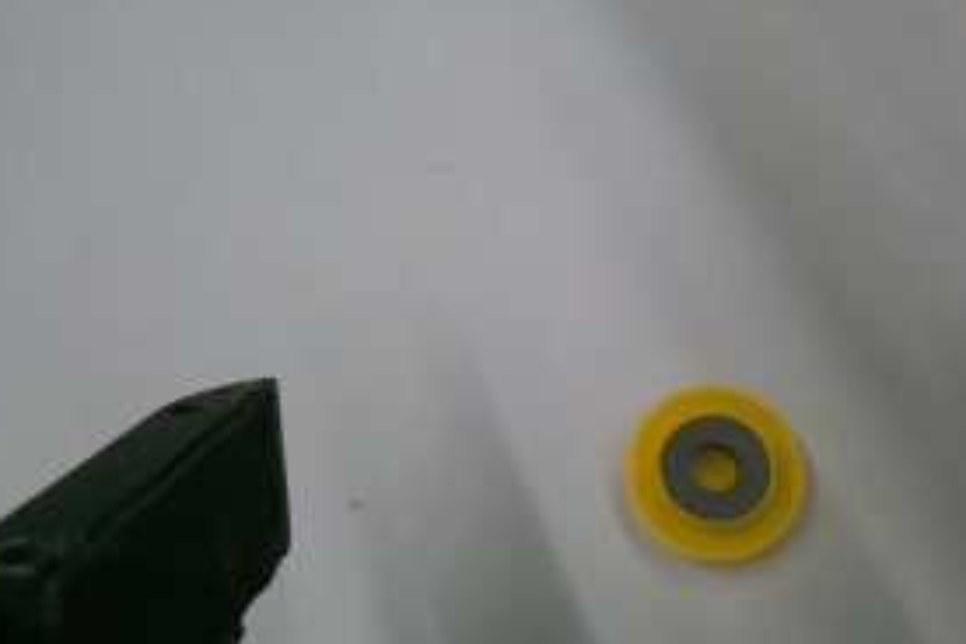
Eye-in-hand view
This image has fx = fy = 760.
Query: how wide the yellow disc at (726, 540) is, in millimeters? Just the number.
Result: 30
